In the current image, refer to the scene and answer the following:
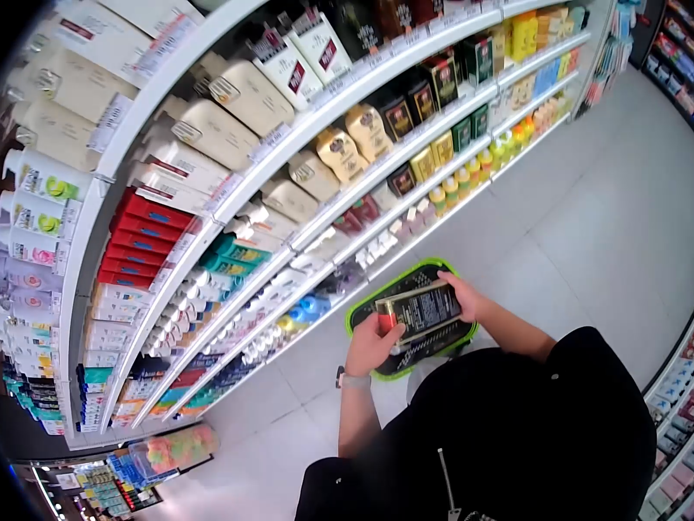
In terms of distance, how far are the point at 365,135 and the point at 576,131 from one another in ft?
4.646

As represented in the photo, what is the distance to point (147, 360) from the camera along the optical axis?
32.10 inches

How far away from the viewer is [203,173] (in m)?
0.451

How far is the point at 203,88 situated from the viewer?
35.8cm

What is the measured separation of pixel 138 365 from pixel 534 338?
4.165 feet

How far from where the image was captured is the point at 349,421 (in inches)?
16.89

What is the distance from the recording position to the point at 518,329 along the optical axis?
0.407m

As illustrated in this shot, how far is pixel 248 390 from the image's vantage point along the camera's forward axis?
1591 mm

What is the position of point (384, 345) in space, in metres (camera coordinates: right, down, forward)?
(0.065, 0.148, 0.447)

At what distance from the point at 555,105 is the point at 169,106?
1.653 metres

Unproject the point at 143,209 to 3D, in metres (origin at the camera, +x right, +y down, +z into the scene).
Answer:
(-0.403, -0.100, 0.404)

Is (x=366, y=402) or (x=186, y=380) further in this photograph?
(x=186, y=380)

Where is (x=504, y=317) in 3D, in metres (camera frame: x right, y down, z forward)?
(0.302, 0.109, 0.443)

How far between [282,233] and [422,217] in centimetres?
70.5

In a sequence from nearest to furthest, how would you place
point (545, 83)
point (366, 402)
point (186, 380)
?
point (366, 402), point (545, 83), point (186, 380)

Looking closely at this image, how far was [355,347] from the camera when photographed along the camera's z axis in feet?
1.527

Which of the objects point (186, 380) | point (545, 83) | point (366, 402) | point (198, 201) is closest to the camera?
point (366, 402)

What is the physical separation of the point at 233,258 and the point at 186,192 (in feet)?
1.001

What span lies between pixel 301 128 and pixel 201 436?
7.274 ft

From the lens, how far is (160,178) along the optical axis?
1.268 feet

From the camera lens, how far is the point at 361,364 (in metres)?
0.441

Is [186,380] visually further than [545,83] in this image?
Yes

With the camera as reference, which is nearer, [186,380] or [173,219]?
[173,219]
